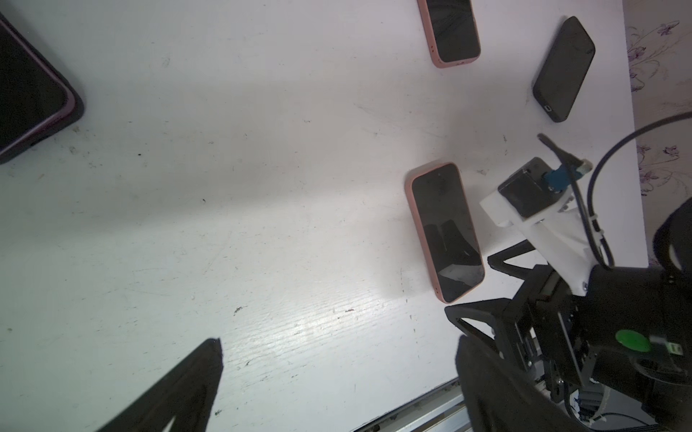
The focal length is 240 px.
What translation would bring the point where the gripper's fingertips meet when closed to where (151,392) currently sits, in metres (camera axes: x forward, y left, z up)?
(-0.027, 0.054, 0.003)

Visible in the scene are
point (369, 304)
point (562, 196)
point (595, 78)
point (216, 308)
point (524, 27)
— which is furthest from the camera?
point (595, 78)

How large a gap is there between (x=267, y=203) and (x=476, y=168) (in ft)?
0.878

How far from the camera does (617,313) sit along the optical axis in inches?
6.73

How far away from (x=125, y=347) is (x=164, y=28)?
0.806ft

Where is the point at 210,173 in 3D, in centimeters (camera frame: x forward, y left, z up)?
(21.3, 11.5, 3.3)

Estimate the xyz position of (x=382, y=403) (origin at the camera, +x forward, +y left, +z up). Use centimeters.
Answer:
(26.8, -4.5, -19.7)

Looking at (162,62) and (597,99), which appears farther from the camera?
(597,99)

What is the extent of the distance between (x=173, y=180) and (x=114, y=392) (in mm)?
163

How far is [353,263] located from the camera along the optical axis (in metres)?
0.258

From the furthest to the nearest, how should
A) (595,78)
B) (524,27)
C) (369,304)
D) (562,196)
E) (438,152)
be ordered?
(595,78), (524,27), (438,152), (369,304), (562,196)

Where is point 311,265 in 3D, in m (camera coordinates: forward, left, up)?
(0.243, 0.030, -0.049)

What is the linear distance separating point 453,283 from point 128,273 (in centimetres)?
32.6

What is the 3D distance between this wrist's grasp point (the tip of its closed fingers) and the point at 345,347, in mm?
179

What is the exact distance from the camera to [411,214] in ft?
0.934

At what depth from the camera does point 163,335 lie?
0.659 feet

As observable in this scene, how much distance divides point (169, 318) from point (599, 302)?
336 mm

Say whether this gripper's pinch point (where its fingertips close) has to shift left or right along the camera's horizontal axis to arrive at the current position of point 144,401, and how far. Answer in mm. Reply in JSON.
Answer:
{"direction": "left", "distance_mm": 54}

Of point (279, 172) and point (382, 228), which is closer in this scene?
point (279, 172)

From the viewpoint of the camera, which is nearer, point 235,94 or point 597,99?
point 235,94

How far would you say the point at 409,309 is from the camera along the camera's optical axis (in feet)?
0.925

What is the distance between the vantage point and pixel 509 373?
0.237ft

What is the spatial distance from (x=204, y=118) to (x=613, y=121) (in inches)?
25.55

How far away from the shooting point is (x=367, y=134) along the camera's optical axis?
0.265m

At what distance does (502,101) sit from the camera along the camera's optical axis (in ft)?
1.108

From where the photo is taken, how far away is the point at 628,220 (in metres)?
0.448

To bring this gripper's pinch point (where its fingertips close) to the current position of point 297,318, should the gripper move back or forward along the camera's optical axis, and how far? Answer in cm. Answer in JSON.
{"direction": "forward", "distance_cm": 14.3}
